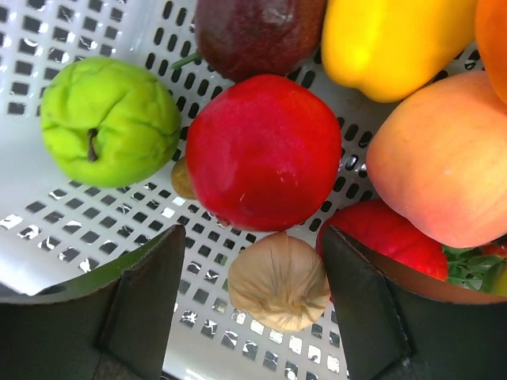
If the green apple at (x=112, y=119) were pushed directly toward the centre of the photo, which way would it move in the image, left or right?
Answer:
right
If the wrist turned the camera away from the white basket at (x=62, y=229), would it be turning left or right?
Answer:
right
Would a small pan to the right move the green apple closer to the edge of the picture?
Answer:
yes
